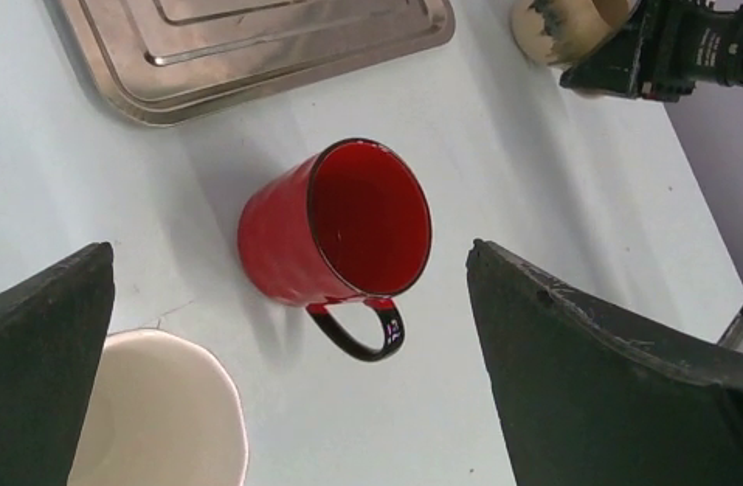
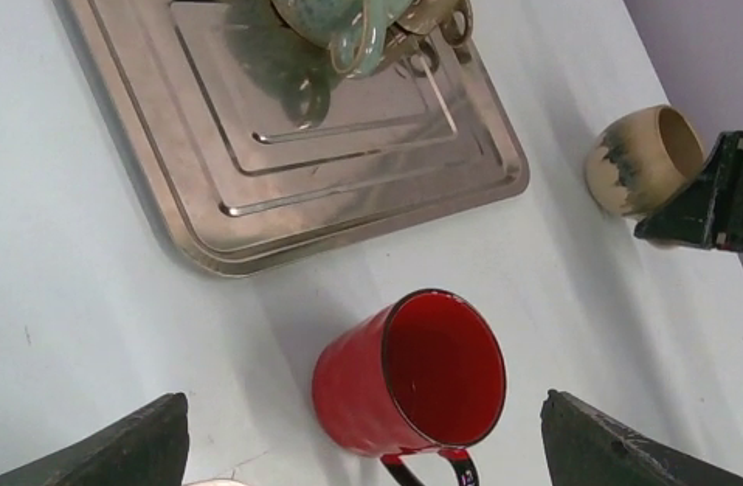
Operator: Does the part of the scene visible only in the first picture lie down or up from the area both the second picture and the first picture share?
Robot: Down.
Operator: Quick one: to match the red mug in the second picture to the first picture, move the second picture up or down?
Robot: Up.
